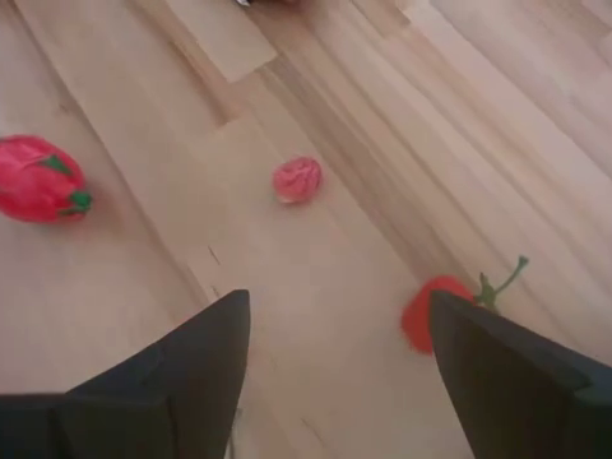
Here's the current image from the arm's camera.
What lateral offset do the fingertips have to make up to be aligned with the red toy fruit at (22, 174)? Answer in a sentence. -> It's 0.162 metres left.
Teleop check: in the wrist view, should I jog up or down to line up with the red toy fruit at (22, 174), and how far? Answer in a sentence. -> It's 0.007 metres up.
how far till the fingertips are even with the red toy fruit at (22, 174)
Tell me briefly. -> Something like 0.118 metres.
